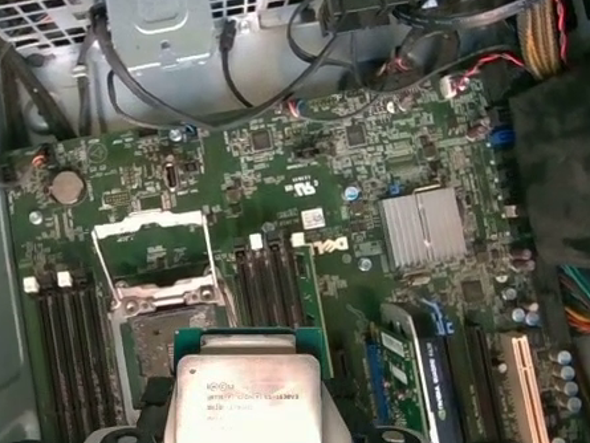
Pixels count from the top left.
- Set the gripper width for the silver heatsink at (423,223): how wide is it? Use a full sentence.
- The estimated width of the silver heatsink at (423,223) is 45 mm.
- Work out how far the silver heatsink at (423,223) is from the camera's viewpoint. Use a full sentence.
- The z-distance from the camera to the silver heatsink at (423,223) is 313 mm.
